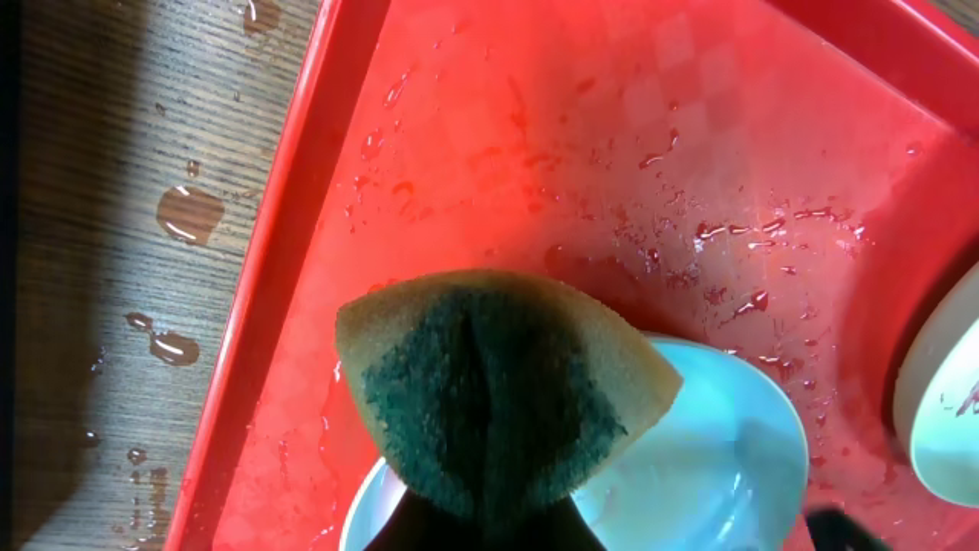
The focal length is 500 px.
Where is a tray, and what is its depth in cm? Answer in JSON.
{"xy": [701, 155], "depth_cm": 15.7}
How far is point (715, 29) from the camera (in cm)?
14.3
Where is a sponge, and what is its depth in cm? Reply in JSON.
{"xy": [511, 384], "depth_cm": 7.3}
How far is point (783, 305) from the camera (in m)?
0.19
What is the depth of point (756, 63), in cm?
14.9
